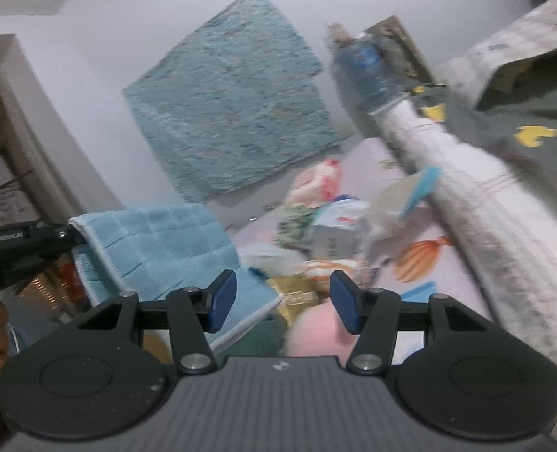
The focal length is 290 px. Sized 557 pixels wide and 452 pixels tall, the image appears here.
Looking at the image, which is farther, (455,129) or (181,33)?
(181,33)

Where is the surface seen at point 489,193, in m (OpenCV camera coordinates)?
(0.222, -0.032, 0.248)

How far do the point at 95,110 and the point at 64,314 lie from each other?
201.5 centimetres

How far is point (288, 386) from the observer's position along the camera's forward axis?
0.05 meters

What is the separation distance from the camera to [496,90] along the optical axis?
1.168 ft

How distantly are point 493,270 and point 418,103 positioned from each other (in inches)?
17.31

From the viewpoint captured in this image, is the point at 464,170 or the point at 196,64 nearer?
the point at 464,170

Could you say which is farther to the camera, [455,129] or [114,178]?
[114,178]

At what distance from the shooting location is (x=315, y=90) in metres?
1.62

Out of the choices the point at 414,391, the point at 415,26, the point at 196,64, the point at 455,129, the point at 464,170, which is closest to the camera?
the point at 414,391

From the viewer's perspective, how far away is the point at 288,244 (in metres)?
0.47

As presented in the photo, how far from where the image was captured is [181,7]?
58.20 inches

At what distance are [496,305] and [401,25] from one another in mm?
1762

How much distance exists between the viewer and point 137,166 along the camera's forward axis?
203.2 cm

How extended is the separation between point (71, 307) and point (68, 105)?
1.90m

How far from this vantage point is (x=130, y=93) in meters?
1.79

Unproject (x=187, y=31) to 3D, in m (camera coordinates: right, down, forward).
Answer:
(-0.607, -1.279, 1.555)

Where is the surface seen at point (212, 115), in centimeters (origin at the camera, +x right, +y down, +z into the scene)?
(-43.1, -71.2, 177.1)

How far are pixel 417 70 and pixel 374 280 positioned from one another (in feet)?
5.03

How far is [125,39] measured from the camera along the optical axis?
5.215 ft

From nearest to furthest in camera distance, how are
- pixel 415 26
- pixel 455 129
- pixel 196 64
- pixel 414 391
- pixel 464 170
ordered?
pixel 414 391
pixel 464 170
pixel 455 129
pixel 415 26
pixel 196 64

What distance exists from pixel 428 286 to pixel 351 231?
154 mm

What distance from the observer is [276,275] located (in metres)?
0.42
